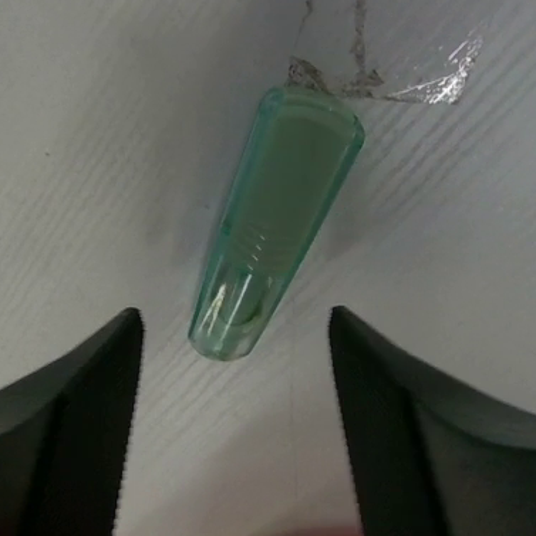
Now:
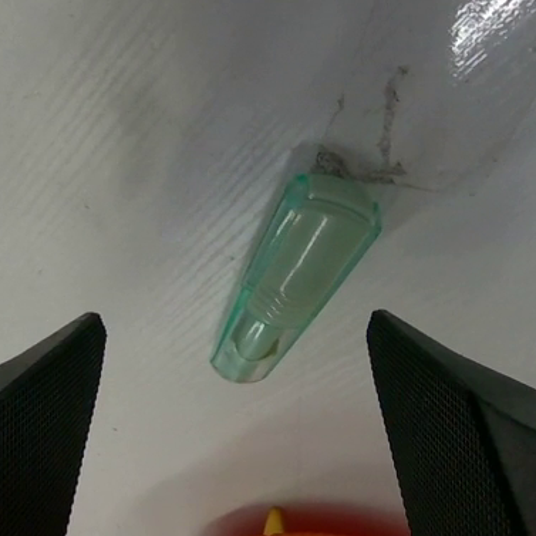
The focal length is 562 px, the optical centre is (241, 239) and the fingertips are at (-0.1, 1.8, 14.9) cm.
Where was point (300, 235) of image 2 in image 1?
[277, 153]
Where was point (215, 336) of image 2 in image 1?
[193, 305]
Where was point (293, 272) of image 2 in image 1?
[274, 201]
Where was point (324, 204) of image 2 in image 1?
[300, 109]
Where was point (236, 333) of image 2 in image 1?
[216, 293]
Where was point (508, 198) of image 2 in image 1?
[491, 105]
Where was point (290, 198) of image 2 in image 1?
[264, 110]
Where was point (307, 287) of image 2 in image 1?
[290, 220]
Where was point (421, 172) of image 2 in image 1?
[399, 81]
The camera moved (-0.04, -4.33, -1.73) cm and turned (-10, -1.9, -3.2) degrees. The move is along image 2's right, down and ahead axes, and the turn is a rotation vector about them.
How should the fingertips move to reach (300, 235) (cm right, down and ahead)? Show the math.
Match in image 1: (277, 153)
Lens distortion: small
Corrected for the turn = (277, 153) rotated by (10, 1.9, 3.2) degrees = (306, 51)
Shift in y = 51 - 235 = -184 px
Pixels from centre = 51 - 239 = -188 px
Depth = (focal length × move down - pixels from centre × move ahead) / shift = (562 × (-4.33) - (-188) × (-1.73)) / (-184) = (-2433.46 - 325.24) / (-184) = -2758.7 / (-184) = 15.0 cm
Right of the camera = (x - centre x) × depth / focal length = (300 - 241) × 15.0 / 562 = 1.6 cm
Down from the camera = (y - centre y) × depth / focal length = (235 - 239) × 15.0 / 562 = -0.1 cm
Offset = (right, down, depth) - fingertips = (1.6, -0.1, 15.0) - (-0.1, 1.8, 14.9) = (1.7, -1.9, 0.1) cm
Between the fingers? maybe
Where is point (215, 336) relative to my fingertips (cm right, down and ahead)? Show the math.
Match in image 1: (193, 305)
Lens distortion: small
Corrected for the turn = (193, 305) rotated by (10, 1.9, 3.2) degrees = (211, 204)
Shift in y = 204 - 336 = -132 px
Pixels from centre = 204 - 239 = -35 px
Depth = (focal length × move down - pixels from centre × move ahead) / shift = (562 × (-4.33) - (-35) × (-1.73)) / (-132) = (-2433.46 - 60.55) / (-132) = -2494.01 / (-132) = 18.9 cm
Right of the camera = (x - centre x) × depth / focal length = (215 - 241) × 18.9 / 562 = -0.9 cm
Down from the camera = (y - centre y) × depth / focal length = (336 - 239) × 18.9 / 562 = 3.3 cm
Offset = (right, down, depth) - fingertips = (-0.9, 3.3, 18.9) - (-0.1, 1.8, 14.9) = (-0.8, 1.5, 4.0) cm
Between the fingers? no
